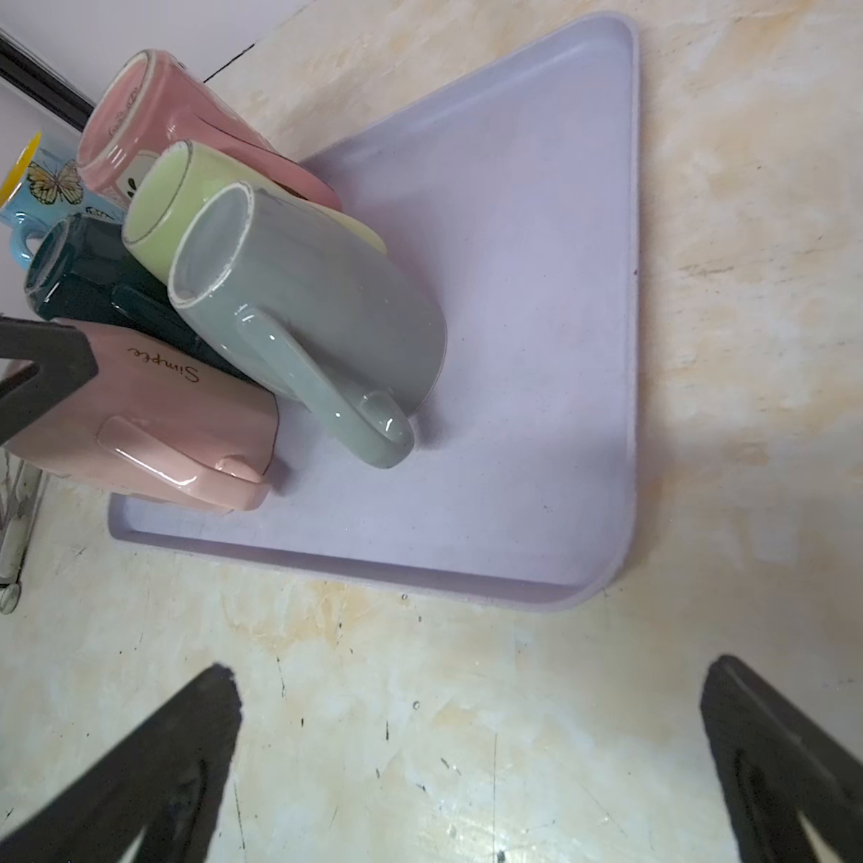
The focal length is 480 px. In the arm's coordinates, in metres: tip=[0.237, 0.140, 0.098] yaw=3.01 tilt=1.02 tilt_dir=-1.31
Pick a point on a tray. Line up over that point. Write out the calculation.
Tray: at (491, 181)
Spot straight below the gripper: (615, 680)
Offset right in the image ≈ -0.037 m
Offset up in the image ≈ 0.230 m
Image right, in the arm's axes = (cos(yaw), sin(yaw)) = (cos(3.01), sin(3.01)) = (-0.991, 0.131)
Image up, in the arm's axes = (-sin(yaw), cos(yaw)) = (-0.131, -0.991)
Move = offset right × image right + offset up × image up = -0.037 × (-0.991, 0.131) + 0.230 × (-0.131, -0.991) = (0.007, -0.233) m
Target = tip + move = (0.237, 0.140) + (0.007, -0.233) = (0.244, -0.093) m
Length of the move = √(0.007² + (-0.233)²) = 0.233 m
Lined up already (within 0.02 m)? 0.233 ≥ 0.02, so no
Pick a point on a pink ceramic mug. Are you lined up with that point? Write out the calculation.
Pink ceramic mug: at (165, 429)
Spot straight below the gripper: (615, 680)
Offset right in the image ≈ -0.191 m
Offset up in the image ≈ 0.102 m
Image right, in the arm's axes = (cos(yaw), sin(yaw)) = (cos(3.01), sin(3.01)) = (-0.991, 0.131)
Image up, in the arm's axes = (-sin(yaw), cos(yaw)) = (-0.131, -0.991)
Move = offset right × image right + offset up × image up = -0.191 × (-0.991, 0.131) + 0.102 × (-0.131, -0.991) = (0.176, -0.126) m
Target = tip + move = (0.237, 0.140) + (0.176, -0.126) = (0.413, 0.014) m
Length of the move = √(0.176² + (-0.126)²) = 0.216 m
Lined up (within 0.02 m)? 0.216 ≥ 0.02, so no
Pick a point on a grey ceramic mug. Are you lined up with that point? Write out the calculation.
Grey ceramic mug: at (304, 307)
Spot straight below the gripper: (615, 680)
Offset right in the image ≈ -0.078 m
Offset up in the image ≈ 0.120 m
Image right, in the arm's axes = (cos(yaw), sin(yaw)) = (cos(3.01), sin(3.01)) = (-0.991, 0.131)
Image up, in the arm's axes = (-sin(yaw), cos(yaw)) = (-0.131, -0.991)
Move = offset right × image right + offset up × image up = -0.078 × (-0.991, 0.131) + 0.120 × (-0.131, -0.991) = (0.062, -0.129) m
Target = tip + move = (0.237, 0.140) + (0.062, -0.129) = (0.299, 0.011) m
Length of the move = √(0.062² + (-0.129)²) = 0.143 m
Lined up (within 0.02 m)? 0.143 ≥ 0.02, so no
